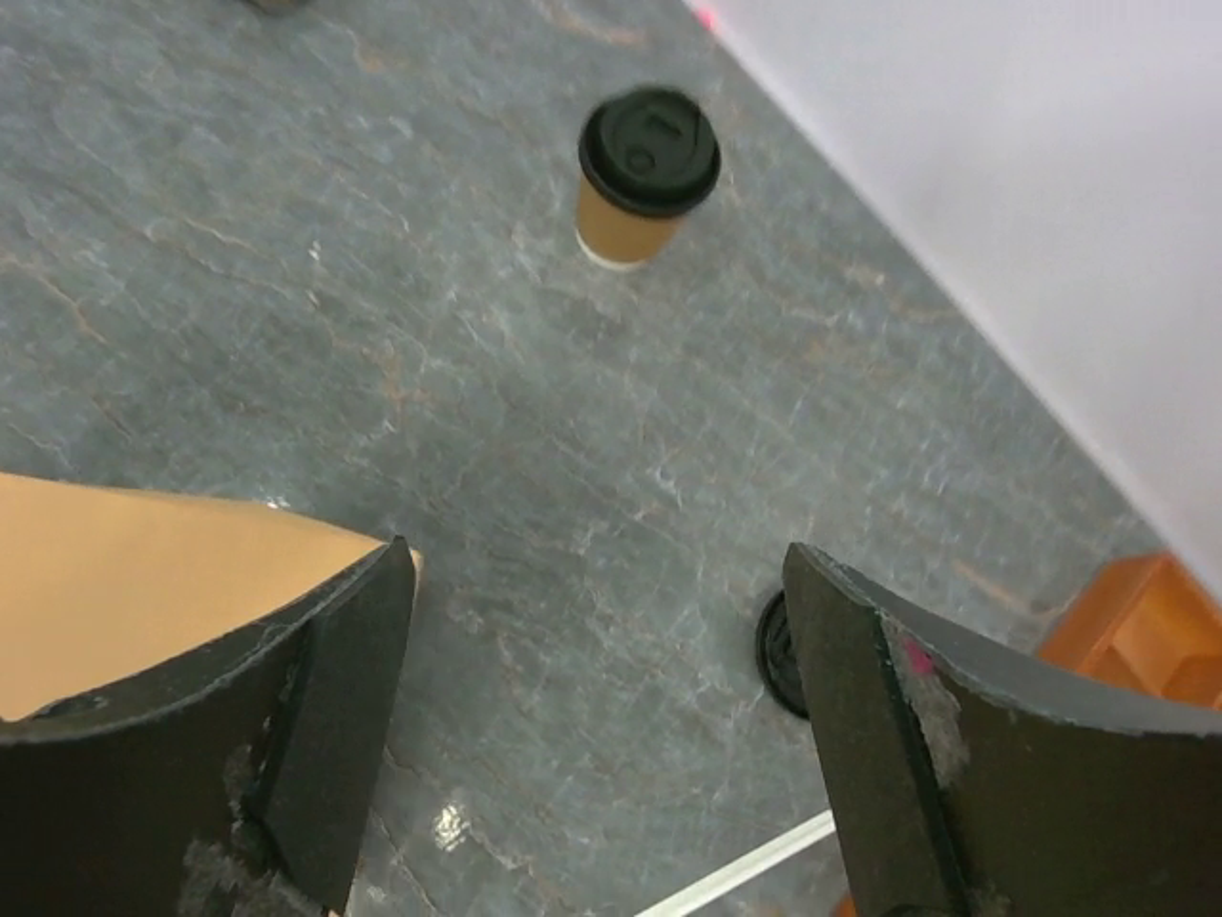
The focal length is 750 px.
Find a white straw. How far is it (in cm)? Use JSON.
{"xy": [718, 883], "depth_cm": 43.6}
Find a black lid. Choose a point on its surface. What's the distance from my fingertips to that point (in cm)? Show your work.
Where the fingertips would meet: pixel (597, 565), depth ≈ 14.9 cm
Black lid: pixel (652, 157), depth ≈ 44.4 cm
Ahead = object depth - fingertip depth = 44.4 - 14.9 = 29.5 cm
Right of the fingertips ≈ 2.8 cm
Down from the fingertips ≈ -20.1 cm
Distance = √(ahead² + right² + down²) = √(29.5² + 2.8² + (-20.1)²) = 35.8 cm
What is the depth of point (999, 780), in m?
0.070
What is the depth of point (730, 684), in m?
0.473
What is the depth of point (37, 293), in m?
0.440
